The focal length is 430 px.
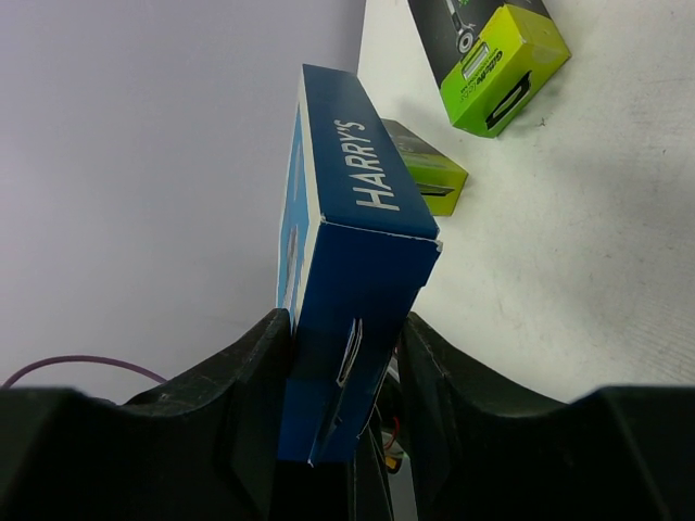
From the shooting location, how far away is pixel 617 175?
0.31 m

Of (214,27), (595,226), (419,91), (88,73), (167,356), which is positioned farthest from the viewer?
(167,356)

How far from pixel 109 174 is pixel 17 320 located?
0.865ft

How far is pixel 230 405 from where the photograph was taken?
2.85 inches

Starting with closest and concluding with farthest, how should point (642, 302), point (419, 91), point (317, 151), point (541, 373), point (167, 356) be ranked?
1. point (317, 151)
2. point (642, 302)
3. point (541, 373)
4. point (419, 91)
5. point (167, 356)

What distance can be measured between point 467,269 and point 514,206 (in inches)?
3.49

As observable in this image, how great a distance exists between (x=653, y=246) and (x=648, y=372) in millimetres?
86

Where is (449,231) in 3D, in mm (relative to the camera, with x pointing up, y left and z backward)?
(31, -118, -486)

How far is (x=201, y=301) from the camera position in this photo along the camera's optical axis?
0.74 m

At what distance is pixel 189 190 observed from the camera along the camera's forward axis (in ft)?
2.25

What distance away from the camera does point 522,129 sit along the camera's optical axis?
1.283 ft

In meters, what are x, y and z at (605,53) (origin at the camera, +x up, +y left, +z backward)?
(0.156, -0.197, -0.320)

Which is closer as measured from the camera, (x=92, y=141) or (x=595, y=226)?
(x=595, y=226)

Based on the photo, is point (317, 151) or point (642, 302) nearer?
point (317, 151)

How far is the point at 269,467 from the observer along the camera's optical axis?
9.9cm

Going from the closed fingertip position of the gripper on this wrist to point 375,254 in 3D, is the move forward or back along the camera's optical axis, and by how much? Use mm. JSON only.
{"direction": "back", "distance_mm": 35}

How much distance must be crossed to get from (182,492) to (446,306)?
17.87 inches

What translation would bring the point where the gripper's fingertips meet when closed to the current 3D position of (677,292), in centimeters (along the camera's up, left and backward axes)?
(-0.3, -21.9, -12.6)

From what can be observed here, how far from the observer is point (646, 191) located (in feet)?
0.96

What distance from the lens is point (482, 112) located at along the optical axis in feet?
1.26

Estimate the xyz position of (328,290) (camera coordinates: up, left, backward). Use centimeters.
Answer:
(-0.9, 0.5, -11.9)

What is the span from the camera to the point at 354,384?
0.467 feet

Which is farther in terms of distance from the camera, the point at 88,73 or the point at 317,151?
the point at 88,73

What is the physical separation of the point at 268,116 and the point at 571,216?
0.51m

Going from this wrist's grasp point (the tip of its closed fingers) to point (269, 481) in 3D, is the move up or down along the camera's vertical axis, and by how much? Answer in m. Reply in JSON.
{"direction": "down", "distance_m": 0.033}

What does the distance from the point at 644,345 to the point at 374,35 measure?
0.56 metres

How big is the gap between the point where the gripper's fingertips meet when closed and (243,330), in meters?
0.68
